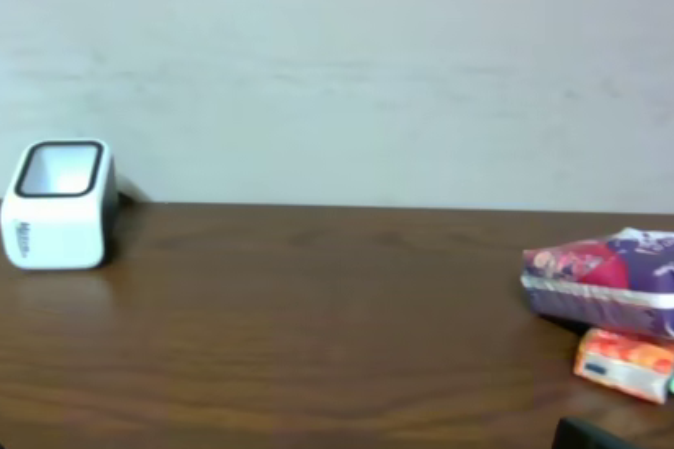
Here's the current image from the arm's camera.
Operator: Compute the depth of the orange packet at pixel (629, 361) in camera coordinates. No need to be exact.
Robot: 34 centimeters
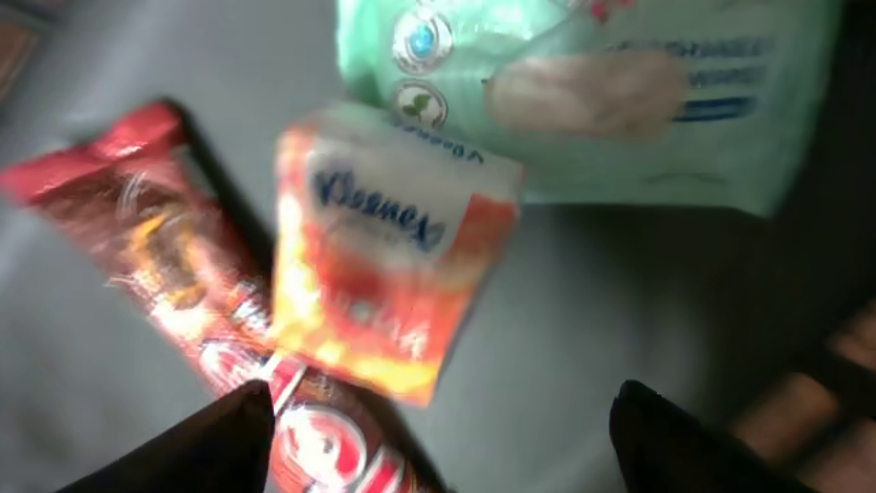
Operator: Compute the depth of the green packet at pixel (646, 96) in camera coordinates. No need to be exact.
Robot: 10 centimeters
